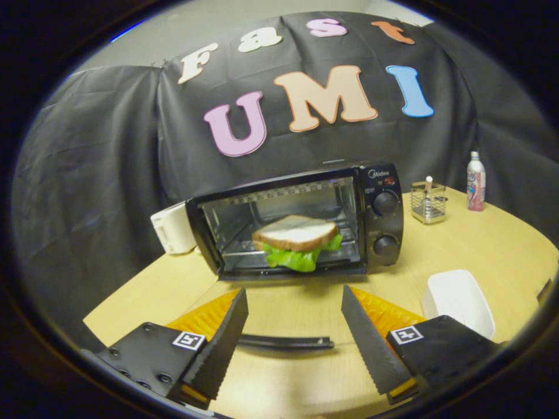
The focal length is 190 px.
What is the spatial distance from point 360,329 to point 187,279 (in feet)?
1.41

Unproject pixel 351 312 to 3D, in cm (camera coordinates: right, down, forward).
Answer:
(4.9, 8.3, 10.9)

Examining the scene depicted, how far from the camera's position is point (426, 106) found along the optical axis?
492mm

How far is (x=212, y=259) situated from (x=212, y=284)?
0.09 meters

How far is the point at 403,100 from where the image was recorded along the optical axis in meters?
0.52

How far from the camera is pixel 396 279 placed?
0.25 meters

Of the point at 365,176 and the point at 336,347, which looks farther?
the point at 365,176

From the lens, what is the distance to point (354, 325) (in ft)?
0.32

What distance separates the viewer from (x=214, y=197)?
0.29 metres

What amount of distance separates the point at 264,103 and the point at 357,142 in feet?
1.36

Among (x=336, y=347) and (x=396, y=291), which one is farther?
(x=396, y=291)

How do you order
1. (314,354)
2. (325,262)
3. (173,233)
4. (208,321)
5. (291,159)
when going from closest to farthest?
(208,321) < (314,354) < (325,262) < (173,233) < (291,159)

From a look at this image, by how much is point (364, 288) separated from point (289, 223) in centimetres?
18.0

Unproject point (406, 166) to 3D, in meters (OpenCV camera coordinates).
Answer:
(0.502, -0.205, 0.626)

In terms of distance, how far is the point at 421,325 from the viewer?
0.06 m

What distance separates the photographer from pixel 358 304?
102 millimetres

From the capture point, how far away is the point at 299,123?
26.28 inches

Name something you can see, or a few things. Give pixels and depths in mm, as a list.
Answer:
- toaster oven [299,217]: 347 mm
